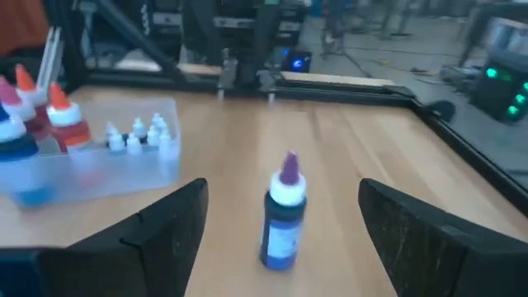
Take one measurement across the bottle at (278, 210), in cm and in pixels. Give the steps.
True size ≈ 3.2 cm
Edge pixels: (264, 209), (304, 213)
Size in the image = √((304 - 264)² + (213 - 209)²) = 40 px
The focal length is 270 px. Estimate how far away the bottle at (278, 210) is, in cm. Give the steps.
Depth = focal length · true size / size in the image = 270 · 3.2 / 40 = 21.6 cm
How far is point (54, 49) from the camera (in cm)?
49.1
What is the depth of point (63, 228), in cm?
26.9
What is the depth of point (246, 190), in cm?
33.6
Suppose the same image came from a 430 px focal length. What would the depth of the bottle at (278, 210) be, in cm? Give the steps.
Depth = focal length · true size / size in the image = 430 · 3.2 / 40 = 34.4 cm
